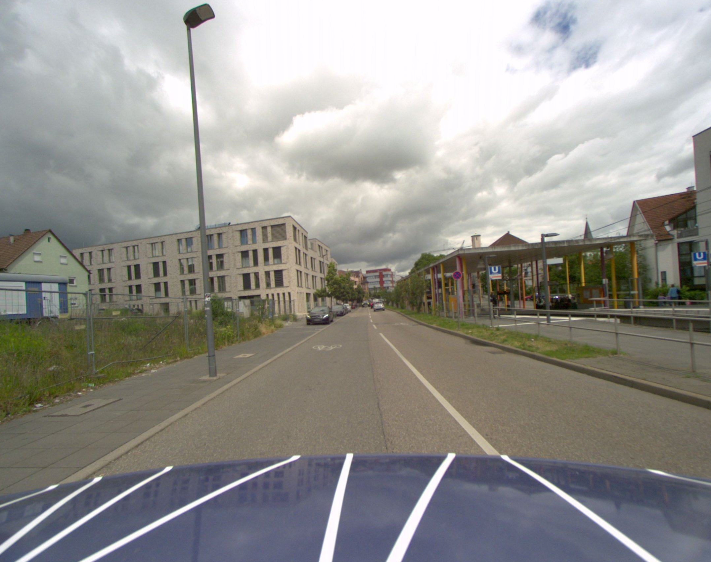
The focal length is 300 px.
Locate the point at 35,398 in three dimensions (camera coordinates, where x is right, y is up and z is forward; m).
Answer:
(-5.61, -2.05, 5.04)

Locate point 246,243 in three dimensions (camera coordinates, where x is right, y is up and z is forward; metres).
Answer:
(-16.46, 5.52, 45.56)

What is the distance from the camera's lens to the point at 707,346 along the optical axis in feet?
25.2

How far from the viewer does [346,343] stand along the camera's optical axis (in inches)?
484

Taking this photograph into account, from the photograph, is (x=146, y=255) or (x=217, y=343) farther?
(x=146, y=255)

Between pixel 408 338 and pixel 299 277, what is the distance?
112 feet

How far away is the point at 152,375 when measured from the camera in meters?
7.58

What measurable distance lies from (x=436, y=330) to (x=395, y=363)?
314 inches

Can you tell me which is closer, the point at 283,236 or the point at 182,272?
the point at 283,236

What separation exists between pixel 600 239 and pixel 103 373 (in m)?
28.5

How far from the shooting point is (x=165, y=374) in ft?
25.2

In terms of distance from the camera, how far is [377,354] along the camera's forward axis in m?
10.1

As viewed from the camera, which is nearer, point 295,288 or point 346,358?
point 346,358

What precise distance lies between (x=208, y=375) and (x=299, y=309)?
38.2 meters

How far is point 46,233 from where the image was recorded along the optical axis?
33827 mm

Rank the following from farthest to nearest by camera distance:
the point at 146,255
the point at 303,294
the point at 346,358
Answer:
the point at 146,255, the point at 303,294, the point at 346,358

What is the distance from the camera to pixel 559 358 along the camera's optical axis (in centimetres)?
749

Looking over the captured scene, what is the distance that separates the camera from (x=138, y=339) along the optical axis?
11.3 m

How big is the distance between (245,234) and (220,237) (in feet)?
15.4

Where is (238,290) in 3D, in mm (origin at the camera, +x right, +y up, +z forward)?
(-17912, -1546, 45446)

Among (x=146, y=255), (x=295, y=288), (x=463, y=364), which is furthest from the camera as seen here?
(x=146, y=255)

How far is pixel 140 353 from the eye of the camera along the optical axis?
27.2 feet

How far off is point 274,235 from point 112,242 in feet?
100.0
